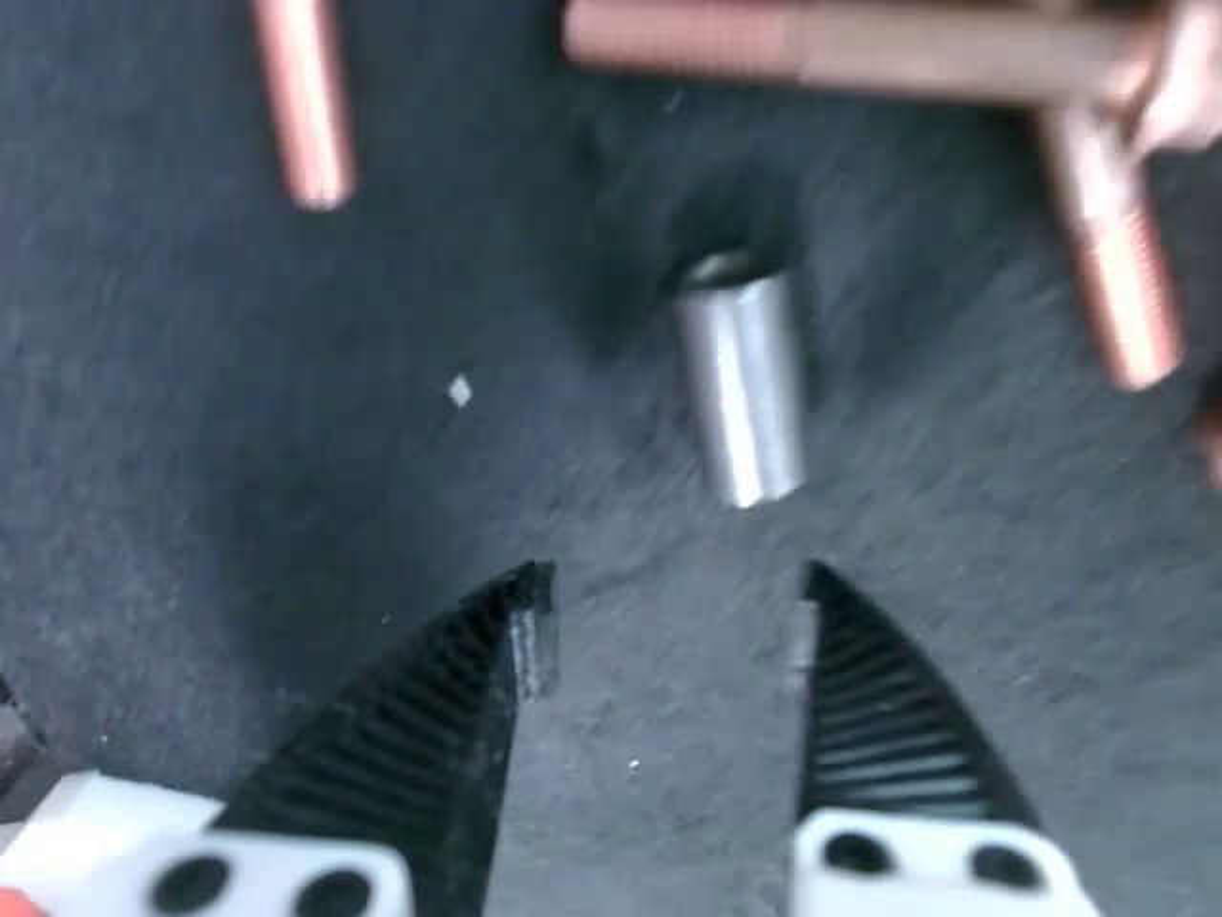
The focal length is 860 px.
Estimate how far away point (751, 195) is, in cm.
12.4
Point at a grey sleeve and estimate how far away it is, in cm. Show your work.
Position in the image: (739, 383)
Opposite edges: (724, 252), (769, 500)
Apparent span = sqrt((769 - 724)^2 + (500 - 252)^2) = 252 px
Real span: about 3.8 cm
Distance from the camera = focal length * real span / apparent span = 860 * 3.8 / 252 = 13.0 cm
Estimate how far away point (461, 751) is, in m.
0.093
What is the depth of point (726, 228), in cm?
12.7
